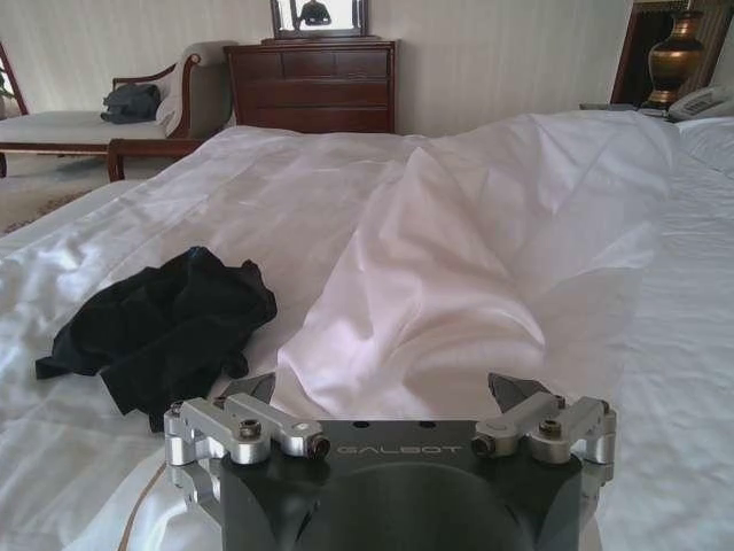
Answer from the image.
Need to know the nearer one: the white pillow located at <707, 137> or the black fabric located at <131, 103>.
the white pillow
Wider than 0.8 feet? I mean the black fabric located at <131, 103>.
yes
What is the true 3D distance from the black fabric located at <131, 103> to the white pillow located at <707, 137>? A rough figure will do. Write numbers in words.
eleven feet
